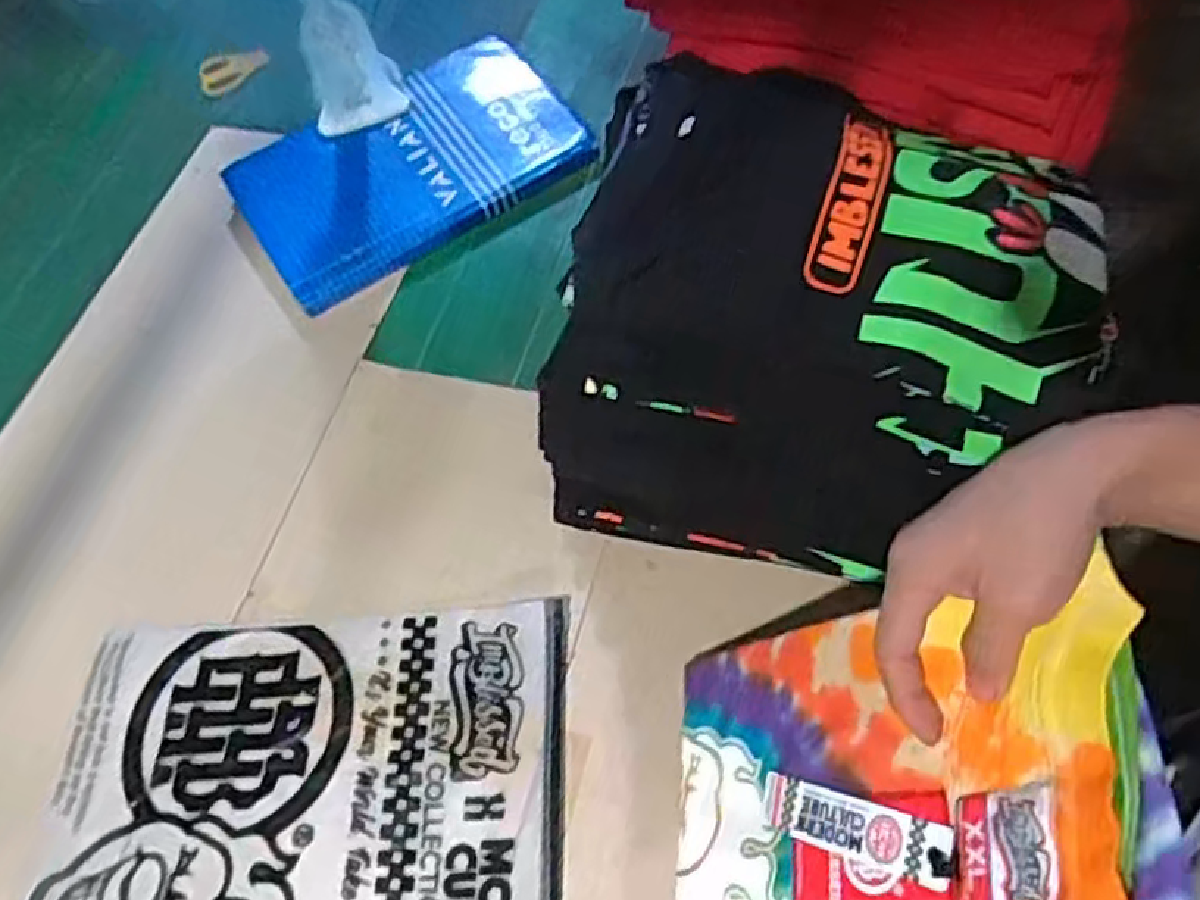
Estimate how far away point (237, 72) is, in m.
0.917
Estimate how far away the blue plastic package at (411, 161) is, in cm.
79.5
